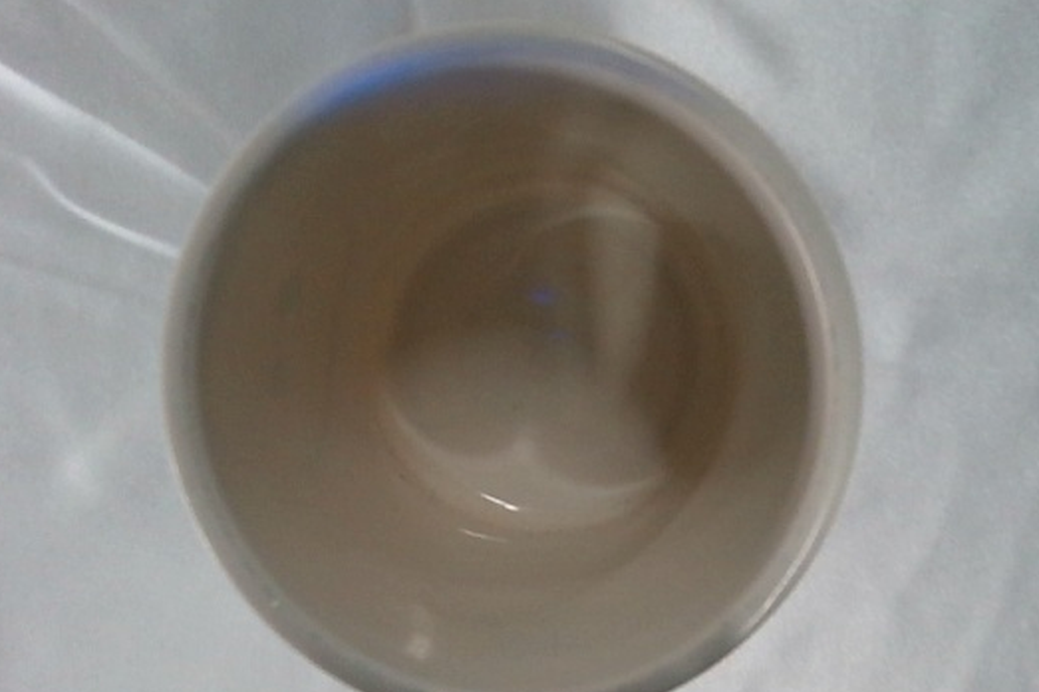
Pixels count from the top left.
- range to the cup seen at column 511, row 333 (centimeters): 18.0
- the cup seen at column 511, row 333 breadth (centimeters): 9.8
